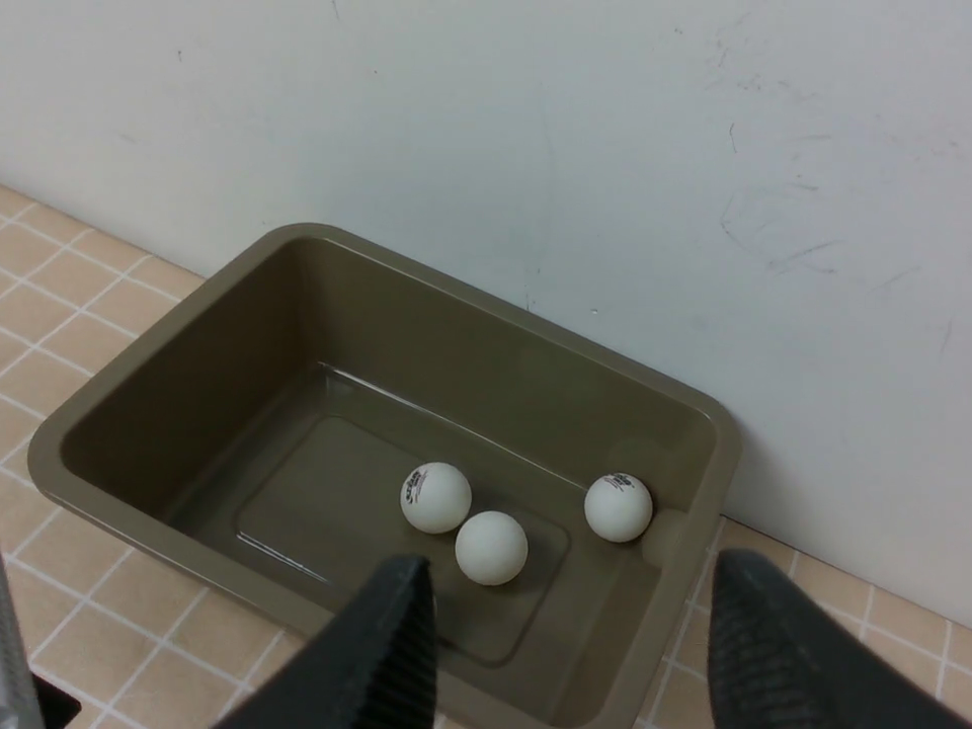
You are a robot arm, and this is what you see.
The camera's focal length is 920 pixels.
Q: For a 20 mm opening, is the white printed table tennis ball @ (436, 487) narrow enough? True or false?
A: False
